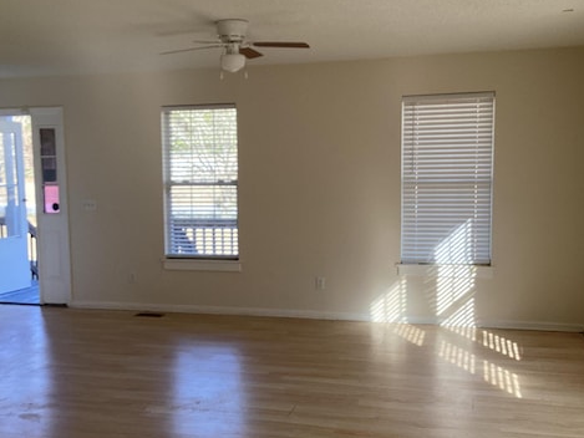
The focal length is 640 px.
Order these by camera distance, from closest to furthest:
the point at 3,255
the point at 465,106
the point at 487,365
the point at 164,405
the point at 164,405, the point at 487,365, the point at 465,106, the point at 3,255

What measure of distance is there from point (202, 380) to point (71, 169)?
138 inches

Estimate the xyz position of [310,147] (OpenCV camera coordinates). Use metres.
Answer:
(0.19, -0.72, 6.46)

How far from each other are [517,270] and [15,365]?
14.9 ft

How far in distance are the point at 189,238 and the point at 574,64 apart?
4114 mm

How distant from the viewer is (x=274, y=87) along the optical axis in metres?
6.50

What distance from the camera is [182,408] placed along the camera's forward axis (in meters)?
4.03

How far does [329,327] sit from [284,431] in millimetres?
2543

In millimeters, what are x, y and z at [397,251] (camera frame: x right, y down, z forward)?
(1041, 328, 6324)

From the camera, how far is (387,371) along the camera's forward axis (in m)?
4.82

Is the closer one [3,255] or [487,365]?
[487,365]

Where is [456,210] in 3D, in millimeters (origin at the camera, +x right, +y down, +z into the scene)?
(1578, -75, 6219)

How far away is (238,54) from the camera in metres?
4.67

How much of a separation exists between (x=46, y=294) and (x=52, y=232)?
74 cm

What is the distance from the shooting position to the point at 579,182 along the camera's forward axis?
592cm

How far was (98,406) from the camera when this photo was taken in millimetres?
4070

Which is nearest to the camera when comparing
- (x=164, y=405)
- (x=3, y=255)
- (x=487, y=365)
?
(x=164, y=405)

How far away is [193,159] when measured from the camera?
6871mm

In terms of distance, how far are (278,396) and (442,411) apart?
107 cm

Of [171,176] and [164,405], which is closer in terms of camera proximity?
[164,405]

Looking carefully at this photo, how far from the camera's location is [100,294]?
7087 millimetres

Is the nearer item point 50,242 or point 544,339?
point 544,339

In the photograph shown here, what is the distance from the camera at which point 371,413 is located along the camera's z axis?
3.96 m
